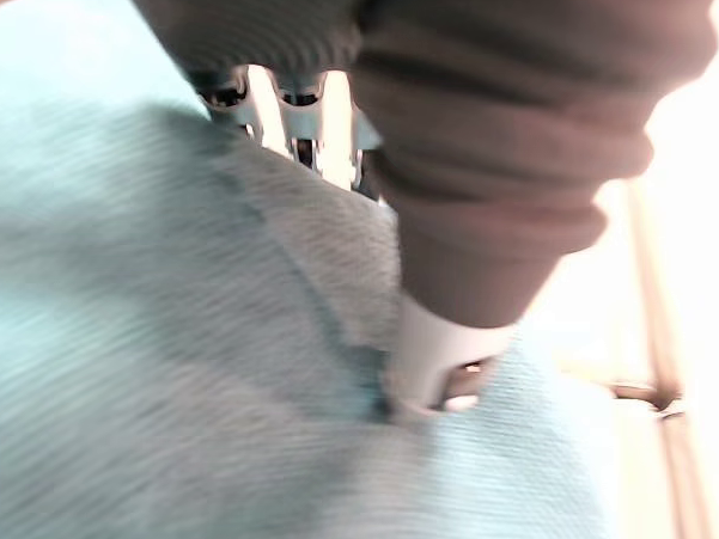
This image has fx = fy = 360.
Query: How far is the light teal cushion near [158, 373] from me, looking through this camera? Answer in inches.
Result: Approximately 4.2 in.
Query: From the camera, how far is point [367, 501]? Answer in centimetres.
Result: Approximately 10.4 cm.
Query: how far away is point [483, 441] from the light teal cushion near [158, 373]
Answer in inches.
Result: Approximately 4.1 in.
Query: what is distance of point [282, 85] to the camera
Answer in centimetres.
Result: Approximately 11.7 cm.
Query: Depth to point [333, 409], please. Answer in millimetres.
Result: Approximately 115 mm.
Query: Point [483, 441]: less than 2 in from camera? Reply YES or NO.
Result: NO.
